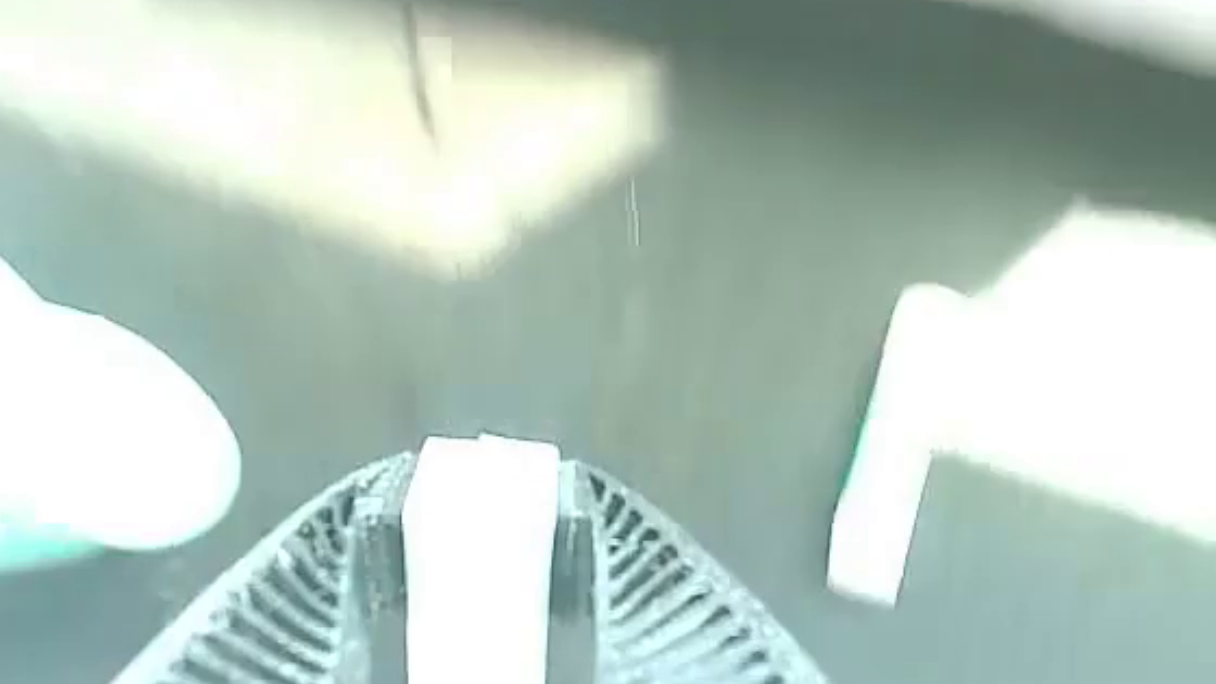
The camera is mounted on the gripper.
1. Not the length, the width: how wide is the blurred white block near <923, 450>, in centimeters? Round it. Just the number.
2
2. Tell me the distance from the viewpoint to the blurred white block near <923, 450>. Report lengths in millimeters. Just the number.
306
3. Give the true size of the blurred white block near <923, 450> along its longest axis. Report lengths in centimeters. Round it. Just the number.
10
